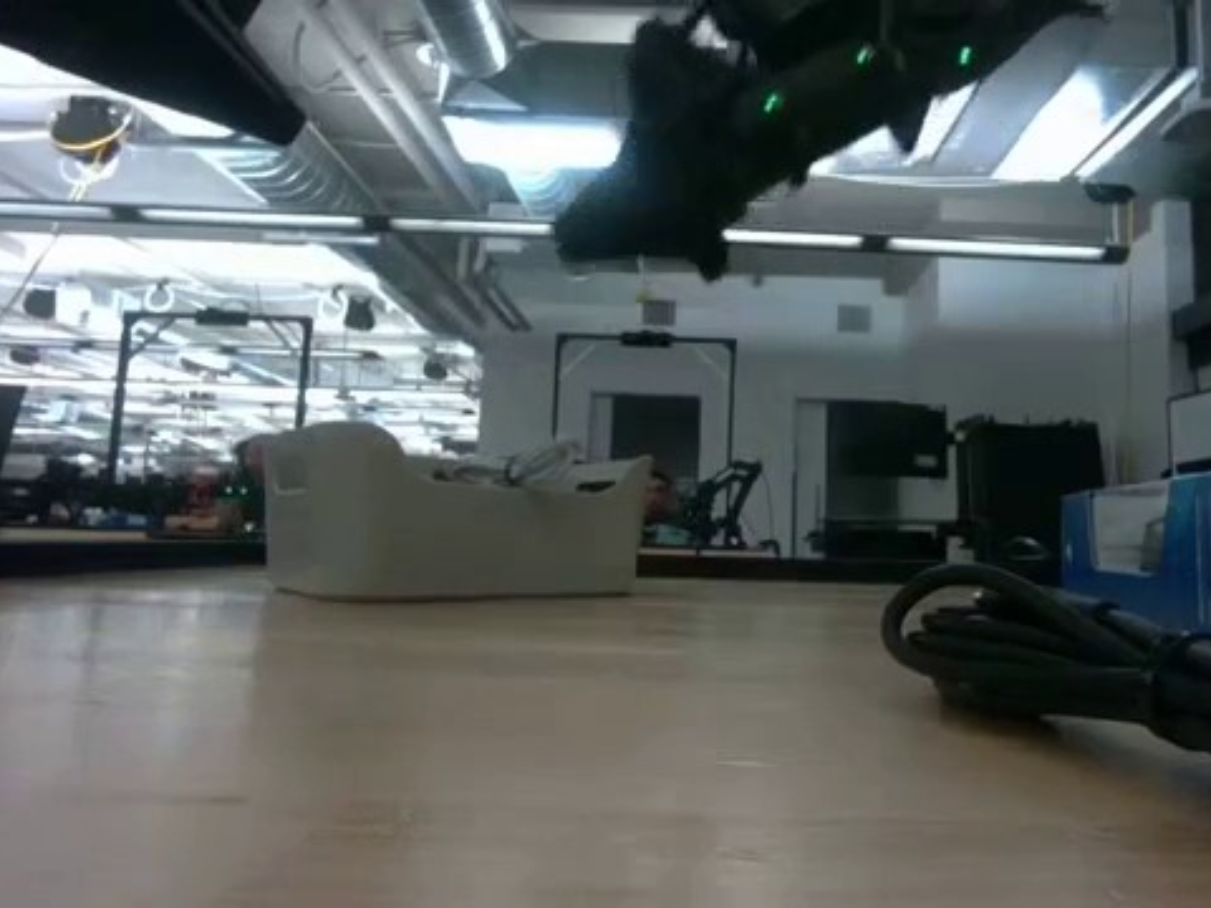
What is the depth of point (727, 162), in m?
0.440
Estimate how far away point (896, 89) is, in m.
0.456
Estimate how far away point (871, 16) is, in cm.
46.7
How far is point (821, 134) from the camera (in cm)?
45.4
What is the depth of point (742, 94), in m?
0.448
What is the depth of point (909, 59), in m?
0.462
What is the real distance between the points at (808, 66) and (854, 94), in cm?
2.9
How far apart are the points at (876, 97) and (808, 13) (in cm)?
6.4
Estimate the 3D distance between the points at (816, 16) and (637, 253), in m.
0.168
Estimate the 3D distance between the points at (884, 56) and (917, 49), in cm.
1.8
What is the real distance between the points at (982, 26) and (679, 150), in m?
0.174
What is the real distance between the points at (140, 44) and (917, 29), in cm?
37.2
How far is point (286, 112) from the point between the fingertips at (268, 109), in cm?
0.6
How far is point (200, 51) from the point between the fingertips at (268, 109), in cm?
1.9
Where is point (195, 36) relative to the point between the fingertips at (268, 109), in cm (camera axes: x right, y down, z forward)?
-0.9, -1.1, -1.6
